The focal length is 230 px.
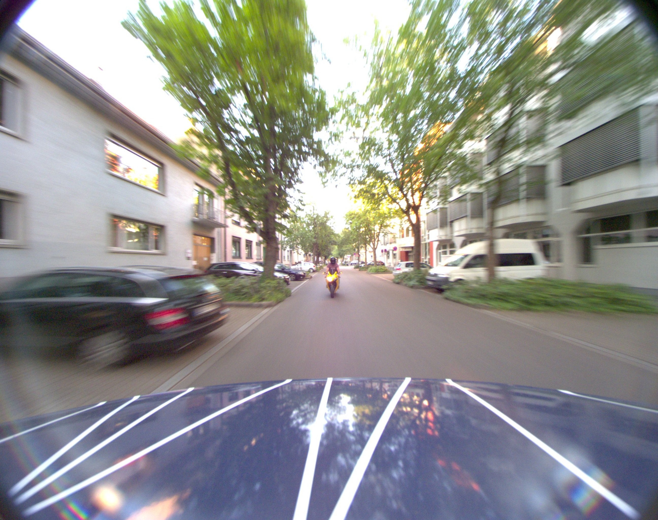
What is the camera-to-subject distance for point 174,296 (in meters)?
3.64

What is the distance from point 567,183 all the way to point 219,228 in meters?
19.4

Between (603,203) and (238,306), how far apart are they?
13.6 meters

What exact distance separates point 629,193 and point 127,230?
1953 centimetres

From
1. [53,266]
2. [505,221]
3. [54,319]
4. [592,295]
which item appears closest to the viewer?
[54,319]

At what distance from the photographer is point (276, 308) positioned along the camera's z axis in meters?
8.26

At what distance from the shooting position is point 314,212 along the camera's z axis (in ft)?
103

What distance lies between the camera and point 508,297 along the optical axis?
7036 mm

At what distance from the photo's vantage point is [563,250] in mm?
11123

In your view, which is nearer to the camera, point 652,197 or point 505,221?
point 652,197

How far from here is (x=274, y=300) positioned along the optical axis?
28.0ft

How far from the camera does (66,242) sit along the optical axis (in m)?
7.64

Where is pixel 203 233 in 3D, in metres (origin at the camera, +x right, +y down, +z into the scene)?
(-8.61, -1.97, 15.76)

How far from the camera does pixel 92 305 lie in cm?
342

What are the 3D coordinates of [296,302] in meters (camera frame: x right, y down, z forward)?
(-1.38, 1.61, 9.45)

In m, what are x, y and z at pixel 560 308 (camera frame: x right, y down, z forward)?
(6.47, 1.30, 6.48)

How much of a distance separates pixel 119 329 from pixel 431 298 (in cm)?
995

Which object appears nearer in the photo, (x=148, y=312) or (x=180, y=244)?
(x=148, y=312)

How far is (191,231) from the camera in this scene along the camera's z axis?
47.0ft

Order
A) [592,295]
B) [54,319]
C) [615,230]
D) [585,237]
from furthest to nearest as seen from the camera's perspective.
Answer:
1. [585,237]
2. [615,230]
3. [592,295]
4. [54,319]

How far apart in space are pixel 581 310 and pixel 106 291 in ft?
34.7

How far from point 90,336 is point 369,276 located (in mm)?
23097
